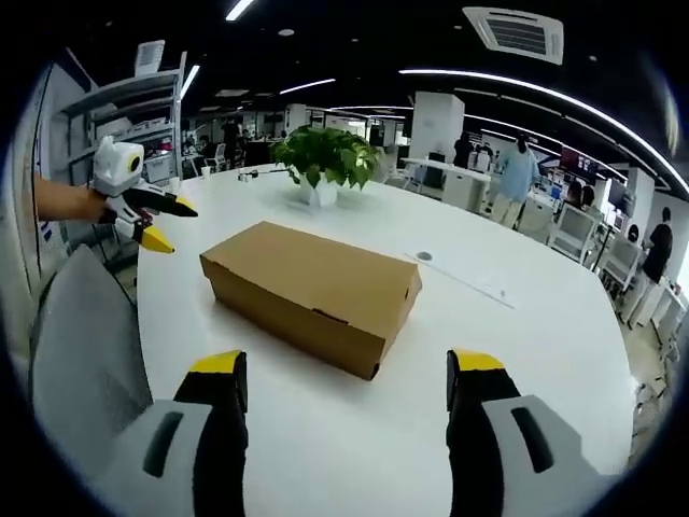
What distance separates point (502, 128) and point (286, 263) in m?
7.070

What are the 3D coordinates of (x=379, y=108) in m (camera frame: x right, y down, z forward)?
(0.936, -4.051, 5.314)

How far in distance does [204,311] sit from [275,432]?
23.3 centimetres

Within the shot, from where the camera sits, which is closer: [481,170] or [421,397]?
[421,397]

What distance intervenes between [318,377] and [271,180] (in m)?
1.144

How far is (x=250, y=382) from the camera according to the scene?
0.744ft

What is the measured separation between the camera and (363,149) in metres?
0.716

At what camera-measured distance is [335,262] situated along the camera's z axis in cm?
30.9

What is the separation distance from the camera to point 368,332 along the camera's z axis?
20.4 centimetres

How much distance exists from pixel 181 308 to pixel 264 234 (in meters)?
0.204

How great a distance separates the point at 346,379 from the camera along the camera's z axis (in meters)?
0.248

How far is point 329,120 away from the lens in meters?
5.799

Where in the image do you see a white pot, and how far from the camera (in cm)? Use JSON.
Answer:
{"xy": [325, 194], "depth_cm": 79.2}

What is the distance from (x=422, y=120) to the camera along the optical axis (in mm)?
4739

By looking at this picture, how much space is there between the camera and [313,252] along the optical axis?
32.8 cm

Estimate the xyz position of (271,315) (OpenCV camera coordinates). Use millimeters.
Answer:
(-94, 77, 271)

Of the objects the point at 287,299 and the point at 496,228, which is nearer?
the point at 287,299
